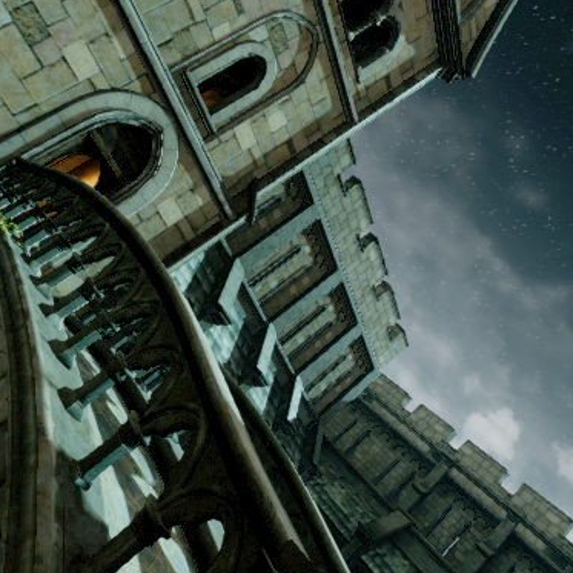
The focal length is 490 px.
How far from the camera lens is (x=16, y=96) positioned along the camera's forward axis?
8715 millimetres

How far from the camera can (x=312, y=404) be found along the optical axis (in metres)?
22.0

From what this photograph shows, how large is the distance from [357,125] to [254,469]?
12.2m

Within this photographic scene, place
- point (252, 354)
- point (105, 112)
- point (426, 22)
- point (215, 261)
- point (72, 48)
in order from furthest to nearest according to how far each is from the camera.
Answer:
point (252, 354) > point (215, 261) > point (426, 22) > point (105, 112) > point (72, 48)

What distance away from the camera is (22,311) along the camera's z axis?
4.41 m

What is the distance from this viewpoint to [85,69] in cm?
914

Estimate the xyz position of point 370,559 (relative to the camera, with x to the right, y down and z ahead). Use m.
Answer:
(3.07, 9.78, 18.53)

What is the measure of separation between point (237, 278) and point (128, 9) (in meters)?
8.66

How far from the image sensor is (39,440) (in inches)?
126

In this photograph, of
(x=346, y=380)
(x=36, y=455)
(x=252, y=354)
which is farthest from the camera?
(x=346, y=380)

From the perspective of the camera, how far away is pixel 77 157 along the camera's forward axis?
1774 cm

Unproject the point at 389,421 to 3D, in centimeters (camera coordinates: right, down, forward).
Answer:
(548, 705, 2664)

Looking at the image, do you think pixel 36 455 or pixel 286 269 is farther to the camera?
pixel 286 269

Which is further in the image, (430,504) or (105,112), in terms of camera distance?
(430,504)

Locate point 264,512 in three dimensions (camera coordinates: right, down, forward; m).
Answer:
(-0.11, 1.13, 2.59)

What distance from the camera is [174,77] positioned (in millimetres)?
10396

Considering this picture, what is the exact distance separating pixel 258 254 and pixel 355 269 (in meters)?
4.82

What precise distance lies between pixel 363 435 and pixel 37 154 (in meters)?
22.3

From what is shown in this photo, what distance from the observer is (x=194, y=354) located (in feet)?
11.8

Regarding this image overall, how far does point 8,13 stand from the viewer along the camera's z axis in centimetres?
813

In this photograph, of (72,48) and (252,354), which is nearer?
(72,48)

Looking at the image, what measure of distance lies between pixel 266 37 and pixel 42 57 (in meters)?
4.99

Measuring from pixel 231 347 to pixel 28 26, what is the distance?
35.4 feet
